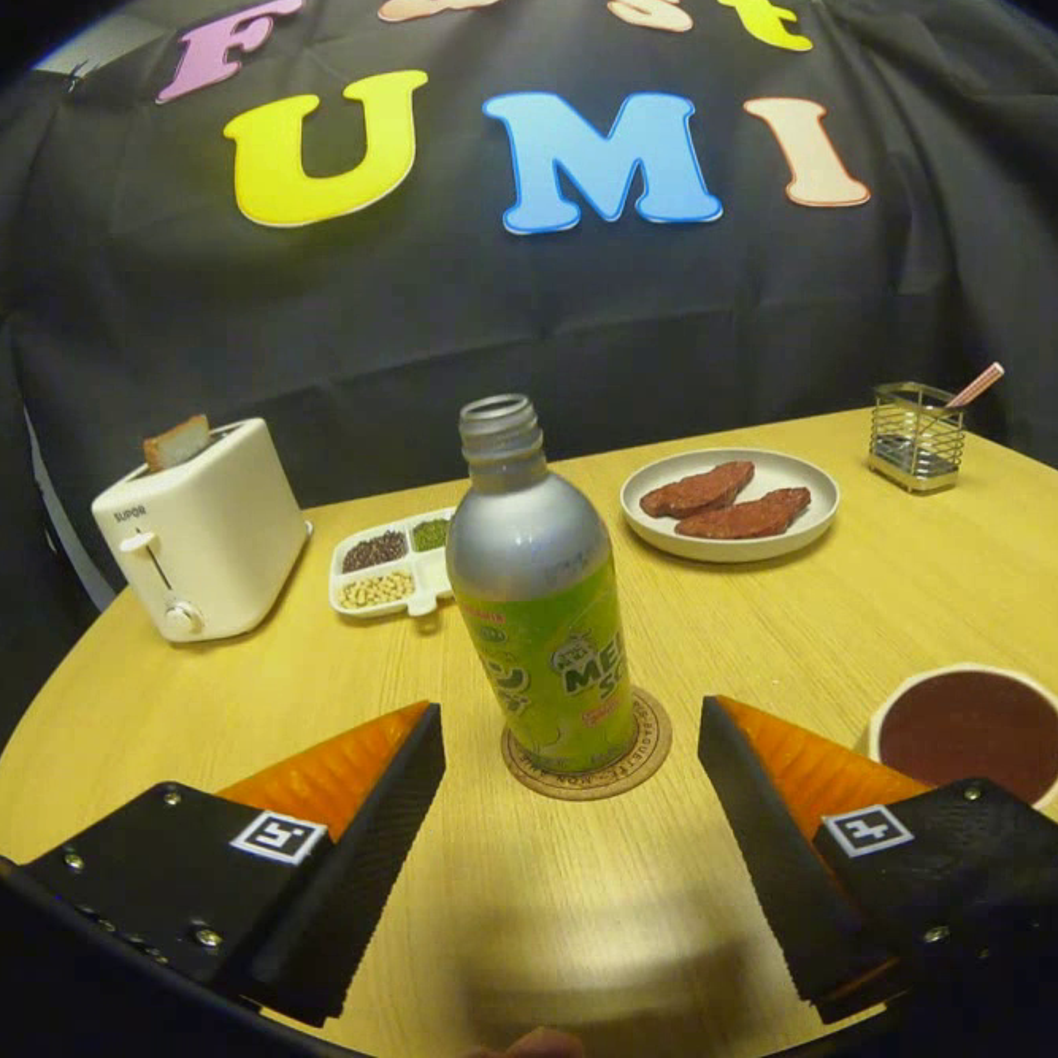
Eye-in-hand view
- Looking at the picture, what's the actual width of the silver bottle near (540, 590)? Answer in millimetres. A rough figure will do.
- 54 mm
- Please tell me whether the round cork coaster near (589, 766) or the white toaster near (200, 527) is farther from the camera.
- The white toaster
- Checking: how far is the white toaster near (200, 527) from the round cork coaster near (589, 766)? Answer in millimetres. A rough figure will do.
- 326 mm
